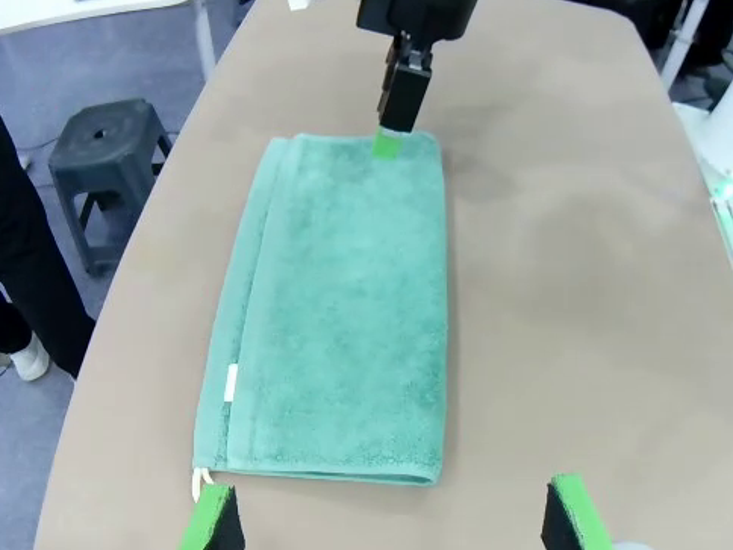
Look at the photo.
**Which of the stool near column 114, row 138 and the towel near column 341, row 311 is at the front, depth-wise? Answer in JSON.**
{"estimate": "towel"}

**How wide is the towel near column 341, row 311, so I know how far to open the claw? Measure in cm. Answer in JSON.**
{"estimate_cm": 18.9}

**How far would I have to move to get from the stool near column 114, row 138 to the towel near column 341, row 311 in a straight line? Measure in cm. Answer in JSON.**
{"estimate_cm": 112.0}

